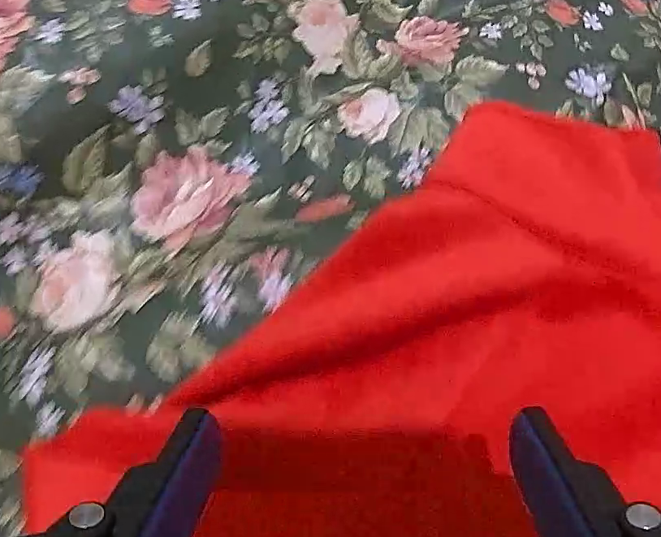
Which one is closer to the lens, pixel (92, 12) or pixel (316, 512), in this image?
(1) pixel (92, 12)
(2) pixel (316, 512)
(2)

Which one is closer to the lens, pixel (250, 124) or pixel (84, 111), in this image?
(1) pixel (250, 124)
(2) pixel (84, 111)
(2)

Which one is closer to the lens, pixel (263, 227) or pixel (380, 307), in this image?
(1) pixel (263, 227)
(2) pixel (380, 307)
(2)

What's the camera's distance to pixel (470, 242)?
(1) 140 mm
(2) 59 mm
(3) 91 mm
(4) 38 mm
(1)

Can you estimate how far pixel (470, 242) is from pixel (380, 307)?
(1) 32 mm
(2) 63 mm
(1)

